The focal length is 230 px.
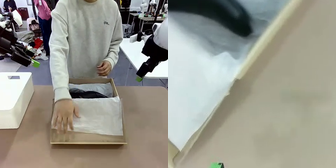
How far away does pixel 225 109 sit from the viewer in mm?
416

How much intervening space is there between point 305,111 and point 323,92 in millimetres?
49

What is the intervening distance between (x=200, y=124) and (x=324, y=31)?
273 mm

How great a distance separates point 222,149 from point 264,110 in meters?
0.11

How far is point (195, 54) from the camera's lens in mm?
297

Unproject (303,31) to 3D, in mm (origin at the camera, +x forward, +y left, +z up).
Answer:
(411, -93, 97)

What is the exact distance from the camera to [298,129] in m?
0.41

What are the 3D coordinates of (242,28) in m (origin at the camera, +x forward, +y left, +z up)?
(0.352, 0.016, 0.085)

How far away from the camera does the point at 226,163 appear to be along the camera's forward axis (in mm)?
419

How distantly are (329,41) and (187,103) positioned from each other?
0.27 m

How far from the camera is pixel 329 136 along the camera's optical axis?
41.3cm

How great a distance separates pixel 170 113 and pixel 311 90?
0.25 meters

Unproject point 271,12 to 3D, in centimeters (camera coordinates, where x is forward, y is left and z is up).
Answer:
(35.0, -2.8, 11.1)

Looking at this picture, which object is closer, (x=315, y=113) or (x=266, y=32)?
(x=266, y=32)

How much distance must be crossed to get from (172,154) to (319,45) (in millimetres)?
338

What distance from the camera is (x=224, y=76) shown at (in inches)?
11.55

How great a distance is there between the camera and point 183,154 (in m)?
0.38

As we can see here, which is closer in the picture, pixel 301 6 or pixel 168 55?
pixel 168 55

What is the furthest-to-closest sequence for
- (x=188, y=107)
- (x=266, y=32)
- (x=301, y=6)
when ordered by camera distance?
(x=301, y=6), (x=188, y=107), (x=266, y=32)

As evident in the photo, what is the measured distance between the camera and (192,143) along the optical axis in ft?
1.24

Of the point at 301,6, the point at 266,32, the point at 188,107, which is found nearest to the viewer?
the point at 266,32

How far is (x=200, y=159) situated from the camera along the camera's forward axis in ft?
1.38
